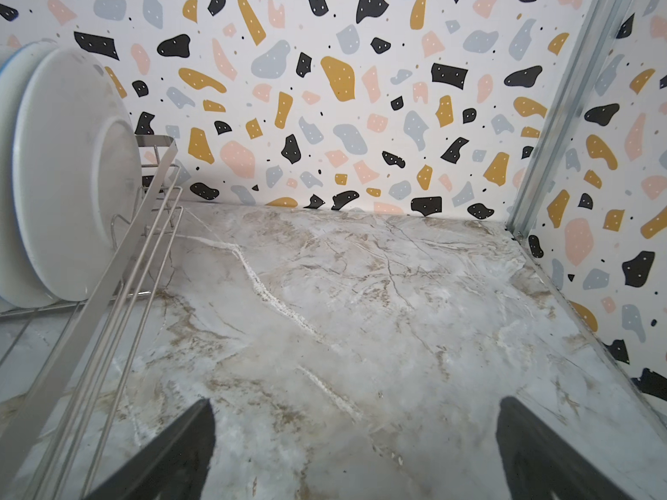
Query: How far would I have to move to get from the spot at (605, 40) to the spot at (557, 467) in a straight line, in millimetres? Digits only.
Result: 513
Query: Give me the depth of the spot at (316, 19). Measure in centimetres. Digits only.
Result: 39.3
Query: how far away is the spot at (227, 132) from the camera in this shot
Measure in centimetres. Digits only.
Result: 48.3
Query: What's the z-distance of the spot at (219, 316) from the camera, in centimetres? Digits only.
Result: 30.5
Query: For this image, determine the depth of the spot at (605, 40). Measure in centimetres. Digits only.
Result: 34.5
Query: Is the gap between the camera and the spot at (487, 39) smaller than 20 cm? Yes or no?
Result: No
